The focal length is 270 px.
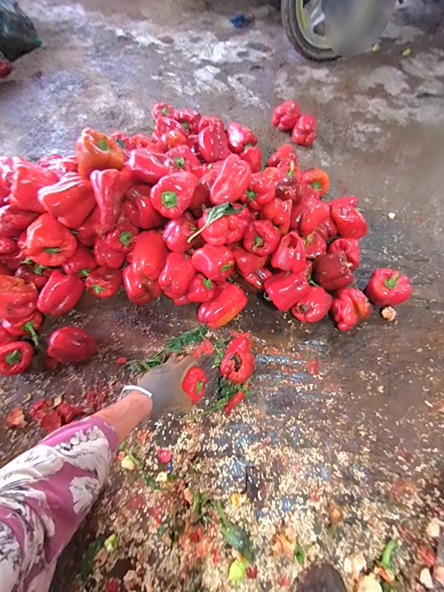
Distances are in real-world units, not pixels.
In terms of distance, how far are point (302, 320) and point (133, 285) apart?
0.410 metres

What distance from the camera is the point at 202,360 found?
643 mm

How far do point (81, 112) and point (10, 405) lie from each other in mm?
1069

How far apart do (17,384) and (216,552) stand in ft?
1.808

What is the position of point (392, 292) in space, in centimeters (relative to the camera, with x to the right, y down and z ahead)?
(40.5, -0.9, 65.1)

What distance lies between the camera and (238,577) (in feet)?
1.594

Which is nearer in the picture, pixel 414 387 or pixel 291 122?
pixel 414 387

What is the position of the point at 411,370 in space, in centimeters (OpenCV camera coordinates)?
(44.0, 17.2, 63.5)

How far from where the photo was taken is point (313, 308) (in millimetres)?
632

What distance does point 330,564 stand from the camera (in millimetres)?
500

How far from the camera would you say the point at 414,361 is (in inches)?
25.31

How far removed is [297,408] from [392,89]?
4.122 ft

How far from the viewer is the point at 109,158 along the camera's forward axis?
0.612m

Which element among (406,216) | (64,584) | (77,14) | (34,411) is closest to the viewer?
(64,584)

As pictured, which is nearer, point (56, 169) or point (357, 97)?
point (56, 169)

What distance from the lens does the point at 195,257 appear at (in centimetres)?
58.8

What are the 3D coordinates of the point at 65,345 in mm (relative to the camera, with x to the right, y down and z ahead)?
(-343, 109, 602)

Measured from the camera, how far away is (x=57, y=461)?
282 mm

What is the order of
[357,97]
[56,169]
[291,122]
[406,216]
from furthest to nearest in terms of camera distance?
[357,97] > [291,122] > [406,216] > [56,169]

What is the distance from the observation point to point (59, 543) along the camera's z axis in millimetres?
263

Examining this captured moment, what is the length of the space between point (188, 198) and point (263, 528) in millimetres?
654

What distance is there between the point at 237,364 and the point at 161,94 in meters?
1.110

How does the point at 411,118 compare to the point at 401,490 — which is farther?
the point at 411,118
